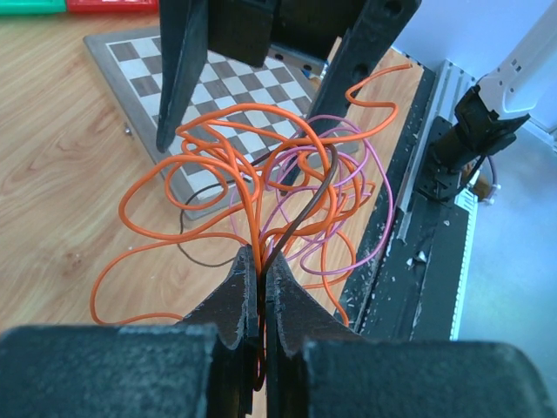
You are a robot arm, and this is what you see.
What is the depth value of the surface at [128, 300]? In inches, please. 14.5 in.
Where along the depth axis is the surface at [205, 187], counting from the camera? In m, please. The surface at [205, 187] sits about 0.434 m away.
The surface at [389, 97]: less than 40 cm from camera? nope
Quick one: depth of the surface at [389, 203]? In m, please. I'd say 0.551 m.
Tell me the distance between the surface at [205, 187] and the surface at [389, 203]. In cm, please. I'd say 27.2 cm.
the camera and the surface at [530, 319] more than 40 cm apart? yep
